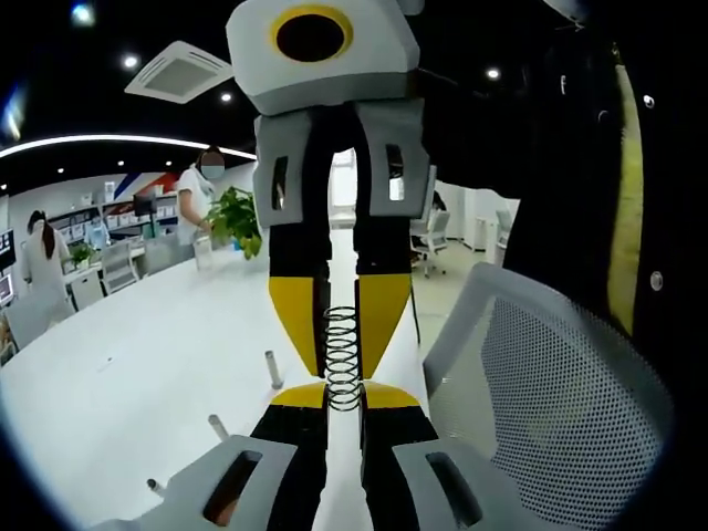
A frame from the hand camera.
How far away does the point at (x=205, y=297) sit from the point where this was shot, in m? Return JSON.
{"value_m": 0.613}
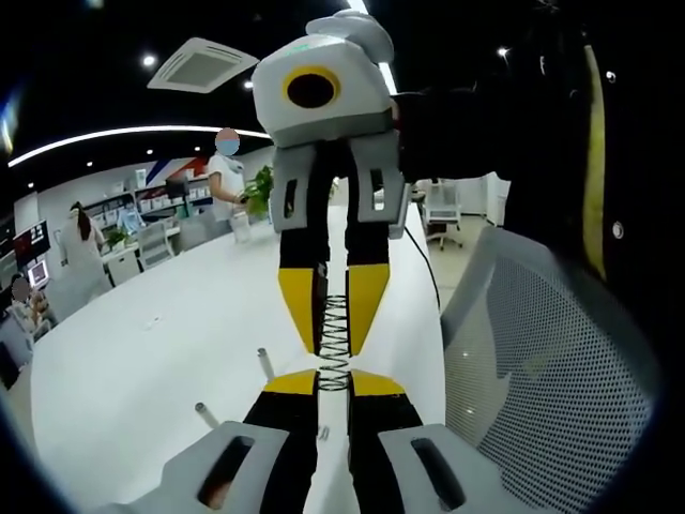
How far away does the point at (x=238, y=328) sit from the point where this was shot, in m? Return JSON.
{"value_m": 0.376}
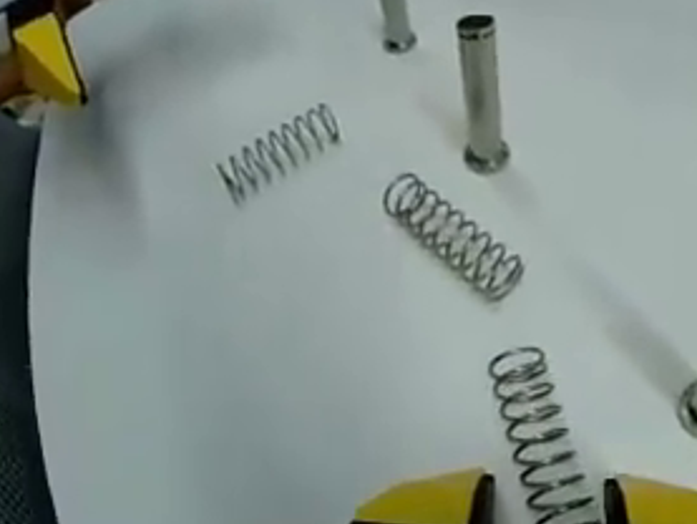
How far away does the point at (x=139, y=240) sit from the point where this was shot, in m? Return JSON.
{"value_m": 0.220}
